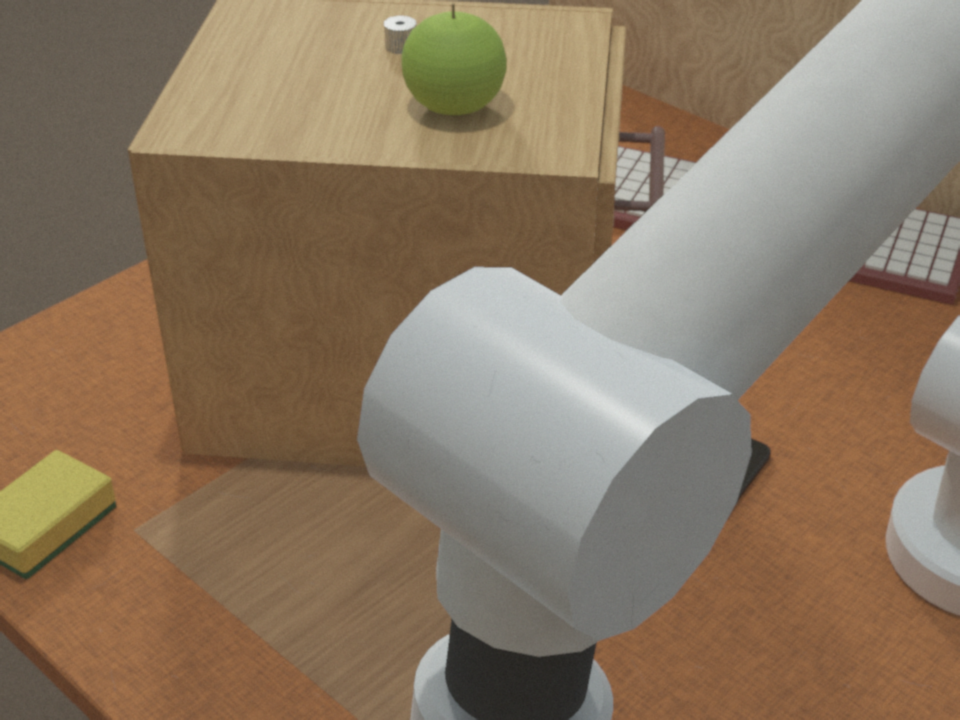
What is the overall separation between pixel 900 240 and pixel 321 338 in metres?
0.589

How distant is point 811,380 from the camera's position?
1189 mm

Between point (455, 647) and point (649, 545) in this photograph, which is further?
point (455, 647)

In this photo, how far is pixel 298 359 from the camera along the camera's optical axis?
1.048 metres

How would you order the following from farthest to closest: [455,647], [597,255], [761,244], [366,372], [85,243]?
[85,243], [366,372], [597,255], [455,647], [761,244]

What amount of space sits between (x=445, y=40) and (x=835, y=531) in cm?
45.4

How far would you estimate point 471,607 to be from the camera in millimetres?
539

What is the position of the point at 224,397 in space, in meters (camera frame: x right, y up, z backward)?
(-0.193, -0.028, -1.079)

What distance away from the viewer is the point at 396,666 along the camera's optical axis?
954 millimetres

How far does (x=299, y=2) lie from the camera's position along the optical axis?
3.733ft

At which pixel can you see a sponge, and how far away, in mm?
(50, 511), 1027 mm

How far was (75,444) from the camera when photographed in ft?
3.707

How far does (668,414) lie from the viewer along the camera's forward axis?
0.473 m

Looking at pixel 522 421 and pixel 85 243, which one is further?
pixel 85 243

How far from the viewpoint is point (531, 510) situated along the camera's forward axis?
478 millimetres

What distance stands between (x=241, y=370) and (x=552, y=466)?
0.620m

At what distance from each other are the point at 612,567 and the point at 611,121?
0.566 metres

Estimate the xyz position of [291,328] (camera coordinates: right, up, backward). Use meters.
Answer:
(-0.136, 0.023, -1.031)
